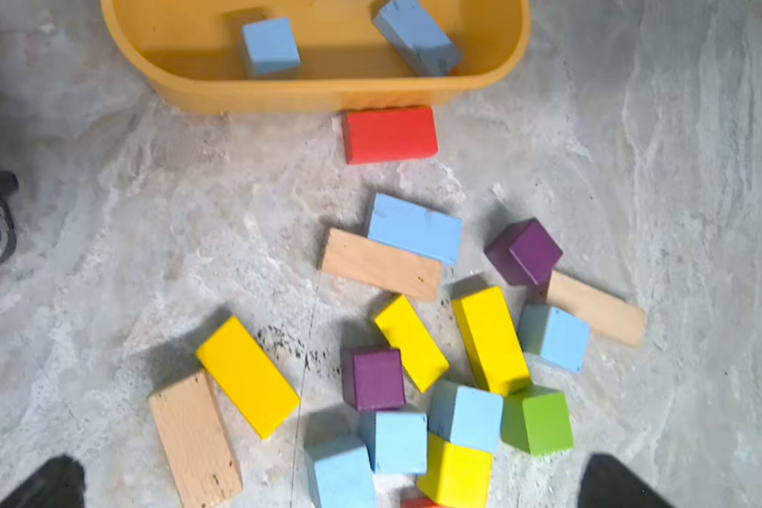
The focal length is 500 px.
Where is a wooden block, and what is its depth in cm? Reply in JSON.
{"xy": [183, 405], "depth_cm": 25.4}
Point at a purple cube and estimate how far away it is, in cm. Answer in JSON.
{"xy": [524, 252], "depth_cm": 31.4}
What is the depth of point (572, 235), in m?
0.359
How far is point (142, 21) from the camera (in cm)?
31.4
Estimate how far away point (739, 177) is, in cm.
40.3
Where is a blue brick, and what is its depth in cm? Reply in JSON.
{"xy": [410, 228], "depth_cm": 31.6}
